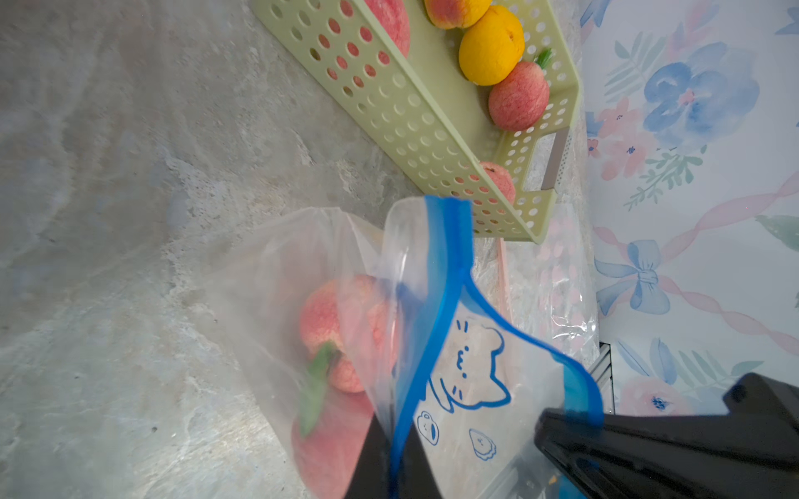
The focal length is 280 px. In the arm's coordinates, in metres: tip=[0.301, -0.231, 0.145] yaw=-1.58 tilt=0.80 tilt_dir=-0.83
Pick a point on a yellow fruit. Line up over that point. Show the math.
Yellow fruit: at (492, 44)
Going straight down, the gripper lands at: (283, 336)
Gap right in the picture ≈ 0.180 m
Gap up in the picture ≈ 0.250 m
Picture right, in the arm's axes = (cos(yaw), sin(yaw)) = (cos(-1.58), sin(-1.58)) = (-0.009, -1.000)
Picture up, in the arm's axes = (-sin(yaw), cos(yaw)) = (1.000, -0.009)
Move = gap right * picture right + gap up * picture up = 0.180 * (-0.009, -1.000) + 0.250 * (1.000, -0.009) = (0.248, -0.182) m
New position = tip + move = (0.301, -0.231) + (0.248, -0.182) = (0.549, -0.413) m
Distance to move = sqrt(0.248^2 + (-0.182)^2) = 0.308 m
Lined up to begin with (within 0.02 m)? 0.308 >= 0.02, so no
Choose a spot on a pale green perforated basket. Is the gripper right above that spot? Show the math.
Pale green perforated basket: at (412, 101)
Going straight down, the gripper lands at: (283, 336)
Gap right in the picture ≈ 0.063 m
Gap up in the picture ≈ 0.150 m
Picture right, in the arm's axes = (cos(yaw), sin(yaw)) = (cos(-1.58), sin(-1.58)) = (-0.009, -1.000)
Picture up, in the arm's axes = (-sin(yaw), cos(yaw)) = (1.000, -0.009)
Move = gap right * picture right + gap up * picture up = 0.063 * (-0.009, -1.000) + 0.150 * (1.000, -0.009) = (0.149, -0.064) m
New position = tip + move = (0.301, -0.231) + (0.149, -0.064) = (0.450, -0.295) m
Distance to move = sqrt(0.149^2 + (-0.064)^2) = 0.162 m
Lined up (within 0.02 m)? 0.162 >= 0.02, so no
